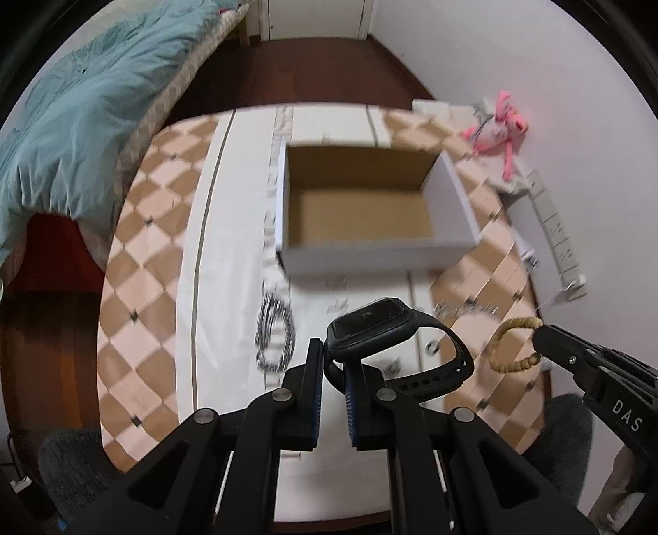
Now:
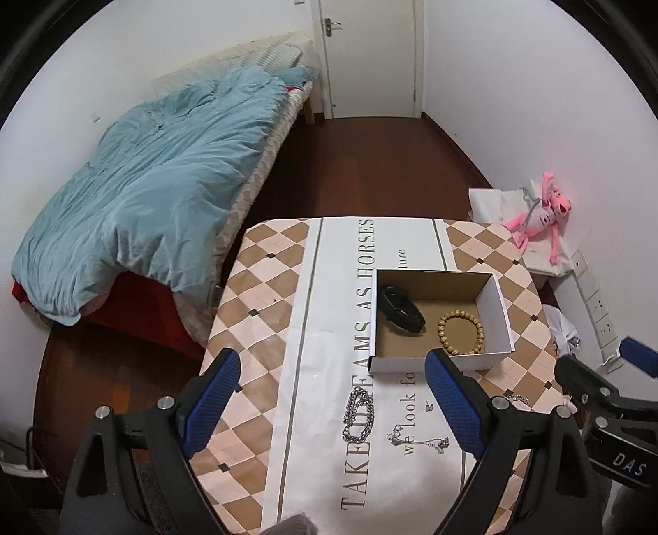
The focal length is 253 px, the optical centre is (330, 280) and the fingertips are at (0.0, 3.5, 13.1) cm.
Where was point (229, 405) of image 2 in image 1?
[128, 341]
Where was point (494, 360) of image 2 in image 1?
[450, 258]
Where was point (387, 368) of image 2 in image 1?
[306, 268]
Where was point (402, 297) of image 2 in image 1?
[324, 183]
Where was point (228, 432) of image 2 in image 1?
[131, 376]
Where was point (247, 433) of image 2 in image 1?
[149, 372]
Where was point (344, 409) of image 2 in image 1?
[255, 325]
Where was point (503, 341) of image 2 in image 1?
[461, 231]
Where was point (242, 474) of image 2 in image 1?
[153, 426]
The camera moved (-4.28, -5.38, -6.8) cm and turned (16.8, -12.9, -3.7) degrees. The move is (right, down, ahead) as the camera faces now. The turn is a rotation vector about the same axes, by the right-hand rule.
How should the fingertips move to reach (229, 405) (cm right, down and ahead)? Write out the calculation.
Match in image 1: (128, 341)
Lens distortion: too large to triangulate
Depth by eye ≈ 29.5 cm
Right of the camera ≈ -13.8 cm
Down from the camera ≈ 17.2 cm
From the fingertips = (right, down, depth) − fingertips = (-13.8, 17.2, 29.5) − (0.0, 3.5, 13.1) = (-13.8, 13.7, 16.4) cm
Between the fingers? no
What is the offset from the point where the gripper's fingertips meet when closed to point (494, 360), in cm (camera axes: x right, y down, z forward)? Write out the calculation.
Match in image 1: (450, 258)
Lens distortion: too large to triangulate
Depth by eye ≈ 25.8 cm
Right of the camera ≈ 20.6 cm
Down from the camera ≈ 10.1 cm
From the fingertips = (right, down, depth) − fingertips = (20.6, 10.1, 25.8) − (0.0, 3.5, 13.1) = (20.6, 6.6, 12.7) cm
Between the fingers? no
